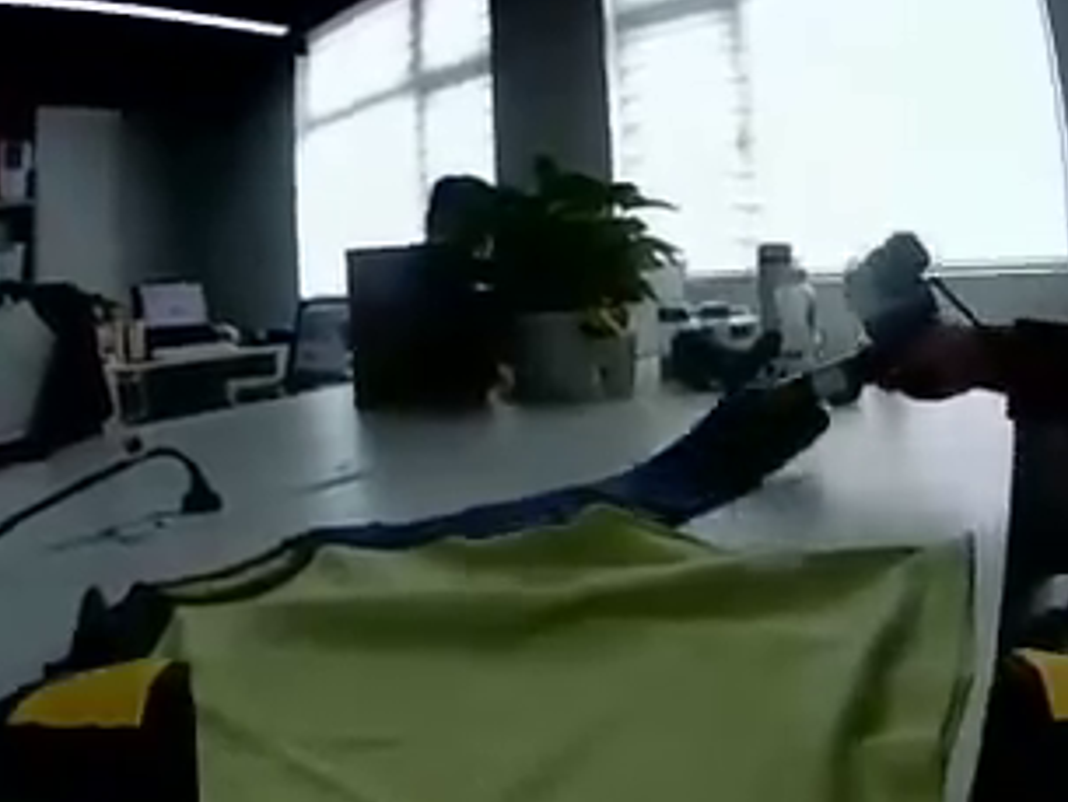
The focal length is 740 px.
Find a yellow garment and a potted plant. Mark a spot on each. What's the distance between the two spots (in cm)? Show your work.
Yellow garment: at (572, 796), depth ≈ 20.9 cm
Potted plant: at (572, 246), depth ≈ 109.1 cm
Difference in the image plane ≈ 29.5 cm
Depth difference = 109.1 - 20.9 = 88.2 cm
Total distance = sqrt(difference in the image plane^2 + depth difference^2) = sqrt(29.5^2 + 88.2^2) = 93.0 cm
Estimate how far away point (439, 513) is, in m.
0.55
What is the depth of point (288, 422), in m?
1.01
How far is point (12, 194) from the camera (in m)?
3.64
